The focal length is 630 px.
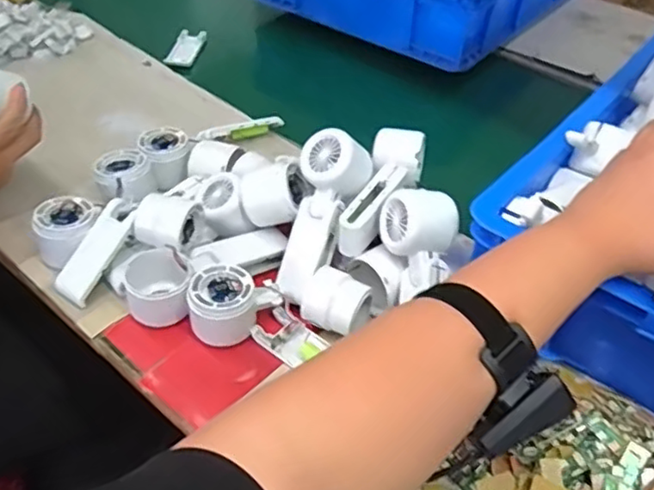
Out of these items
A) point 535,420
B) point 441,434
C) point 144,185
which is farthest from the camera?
point 144,185

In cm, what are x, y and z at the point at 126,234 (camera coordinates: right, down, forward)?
(-19.0, -1.0, 59.5)

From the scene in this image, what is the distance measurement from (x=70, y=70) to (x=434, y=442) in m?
0.818

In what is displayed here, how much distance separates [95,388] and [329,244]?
18.05 inches

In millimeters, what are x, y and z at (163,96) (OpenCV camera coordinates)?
(-223, -202, 856)

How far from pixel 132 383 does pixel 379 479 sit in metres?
0.272

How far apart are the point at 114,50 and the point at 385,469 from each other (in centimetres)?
82.6

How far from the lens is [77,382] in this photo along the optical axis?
850mm

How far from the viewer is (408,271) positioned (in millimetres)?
549

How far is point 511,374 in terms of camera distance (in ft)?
1.288

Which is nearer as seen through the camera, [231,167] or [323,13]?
[231,167]

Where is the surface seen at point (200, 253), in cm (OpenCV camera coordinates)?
(-12.1, 0.8, 60.2)

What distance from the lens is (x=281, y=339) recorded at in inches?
21.77

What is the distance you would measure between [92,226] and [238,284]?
0.538 ft

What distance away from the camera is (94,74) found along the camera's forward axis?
926mm

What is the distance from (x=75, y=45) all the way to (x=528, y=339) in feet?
2.771

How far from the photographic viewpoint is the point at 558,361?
543 mm

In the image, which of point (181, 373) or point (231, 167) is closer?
point (181, 373)

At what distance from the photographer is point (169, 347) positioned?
0.554 m

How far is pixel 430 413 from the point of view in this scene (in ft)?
1.157

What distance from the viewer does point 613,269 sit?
43.2 cm

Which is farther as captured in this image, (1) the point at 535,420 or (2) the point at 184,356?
(2) the point at 184,356

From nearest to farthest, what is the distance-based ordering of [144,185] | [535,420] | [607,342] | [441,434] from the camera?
[441,434]
[535,420]
[607,342]
[144,185]
